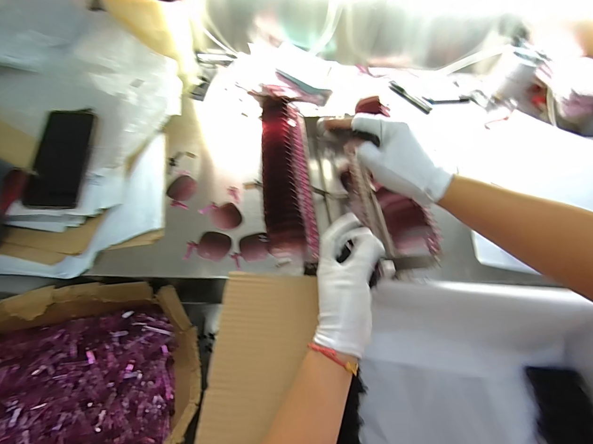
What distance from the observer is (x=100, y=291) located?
1.348 ft

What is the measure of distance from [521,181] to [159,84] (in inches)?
34.07

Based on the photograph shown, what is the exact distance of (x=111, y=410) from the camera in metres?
0.417

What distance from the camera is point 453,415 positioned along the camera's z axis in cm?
40.2

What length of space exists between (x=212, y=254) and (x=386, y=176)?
387 mm

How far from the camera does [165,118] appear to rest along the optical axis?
0.481m

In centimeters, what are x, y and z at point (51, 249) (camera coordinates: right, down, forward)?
(-35.4, 4.0, 40.0)

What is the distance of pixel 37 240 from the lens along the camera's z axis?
401 millimetres

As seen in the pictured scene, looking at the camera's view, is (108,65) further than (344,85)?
No

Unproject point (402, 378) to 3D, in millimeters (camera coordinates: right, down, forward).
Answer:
(166, 245, 433)

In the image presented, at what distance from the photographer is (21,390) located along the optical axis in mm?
422

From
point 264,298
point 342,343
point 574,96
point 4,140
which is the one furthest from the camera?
point 574,96

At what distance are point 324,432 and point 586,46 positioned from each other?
45.80 inches

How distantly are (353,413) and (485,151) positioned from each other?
747 mm

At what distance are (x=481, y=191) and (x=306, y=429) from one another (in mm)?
282

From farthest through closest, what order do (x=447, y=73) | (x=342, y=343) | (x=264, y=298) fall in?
(x=447, y=73)
(x=264, y=298)
(x=342, y=343)

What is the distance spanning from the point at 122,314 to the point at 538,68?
1053mm

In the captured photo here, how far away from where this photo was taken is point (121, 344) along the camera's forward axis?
465 mm

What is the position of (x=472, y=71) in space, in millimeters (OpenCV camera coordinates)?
(510, -436, 801)

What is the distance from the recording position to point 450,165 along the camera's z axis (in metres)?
0.834

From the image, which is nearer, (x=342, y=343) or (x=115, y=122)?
(x=342, y=343)

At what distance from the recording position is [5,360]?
45.1 centimetres

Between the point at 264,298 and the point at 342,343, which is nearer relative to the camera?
the point at 342,343
